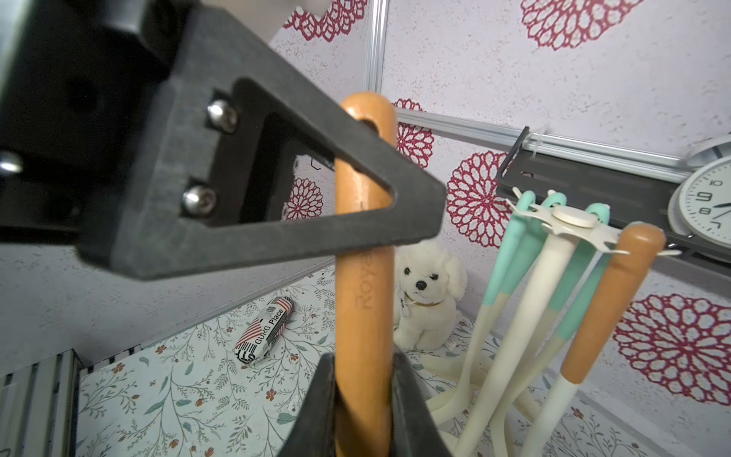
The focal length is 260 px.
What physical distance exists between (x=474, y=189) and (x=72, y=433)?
82.5cm

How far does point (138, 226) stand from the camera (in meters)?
0.05

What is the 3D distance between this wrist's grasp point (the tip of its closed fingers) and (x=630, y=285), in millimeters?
187

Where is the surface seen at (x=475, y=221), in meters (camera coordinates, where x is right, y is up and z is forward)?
(0.274, 0.005, 0.617)

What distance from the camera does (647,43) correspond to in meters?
0.36

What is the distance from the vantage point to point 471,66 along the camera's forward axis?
0.54 meters

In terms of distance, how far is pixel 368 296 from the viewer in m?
0.08

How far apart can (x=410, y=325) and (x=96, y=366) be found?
61.3 cm

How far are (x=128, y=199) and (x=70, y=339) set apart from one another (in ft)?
2.33

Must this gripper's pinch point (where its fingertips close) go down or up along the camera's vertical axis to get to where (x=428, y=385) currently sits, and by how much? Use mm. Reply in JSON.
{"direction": "down", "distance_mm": 243}

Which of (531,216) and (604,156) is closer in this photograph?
(531,216)

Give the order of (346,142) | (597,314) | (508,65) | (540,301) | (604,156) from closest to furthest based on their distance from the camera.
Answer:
(346,142)
(597,314)
(540,301)
(604,156)
(508,65)

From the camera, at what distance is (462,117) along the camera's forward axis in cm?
57.7

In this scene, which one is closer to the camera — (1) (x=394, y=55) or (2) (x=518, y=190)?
(2) (x=518, y=190)

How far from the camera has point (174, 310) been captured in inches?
23.69

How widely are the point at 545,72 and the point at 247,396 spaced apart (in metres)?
0.75

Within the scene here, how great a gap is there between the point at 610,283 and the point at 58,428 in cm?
71.5

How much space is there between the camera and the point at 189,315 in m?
0.63

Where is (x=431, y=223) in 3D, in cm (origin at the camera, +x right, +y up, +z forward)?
(2.1, 0.0, 7.7)

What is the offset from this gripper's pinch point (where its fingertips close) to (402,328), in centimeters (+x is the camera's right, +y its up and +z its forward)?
(8.5, -15.9, 45.3)

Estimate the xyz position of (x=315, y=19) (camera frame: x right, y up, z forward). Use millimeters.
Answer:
(-107, 428, 574)

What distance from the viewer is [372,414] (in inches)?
3.14

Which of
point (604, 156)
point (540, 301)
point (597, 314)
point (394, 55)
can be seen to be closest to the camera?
point (597, 314)

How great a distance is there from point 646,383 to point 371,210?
0.69m

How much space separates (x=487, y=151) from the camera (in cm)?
55.8

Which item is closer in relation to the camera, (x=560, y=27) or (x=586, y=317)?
(x=586, y=317)

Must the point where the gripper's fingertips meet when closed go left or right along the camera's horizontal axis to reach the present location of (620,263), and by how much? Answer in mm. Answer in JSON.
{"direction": "right", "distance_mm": 167}
